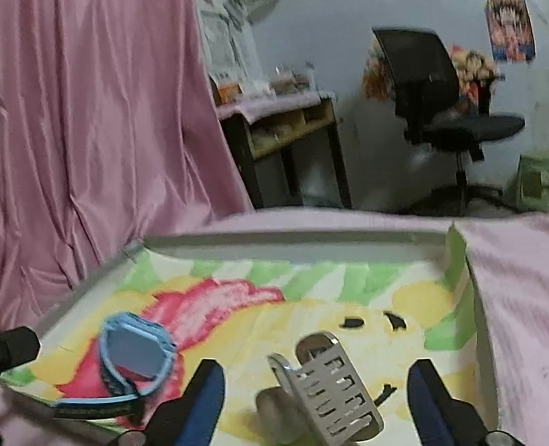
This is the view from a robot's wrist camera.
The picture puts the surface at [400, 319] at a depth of 250 mm.
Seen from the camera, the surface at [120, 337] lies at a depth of 219 mm.
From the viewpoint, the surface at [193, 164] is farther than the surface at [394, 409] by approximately 802 mm.
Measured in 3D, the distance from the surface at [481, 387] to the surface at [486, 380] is 5 mm.
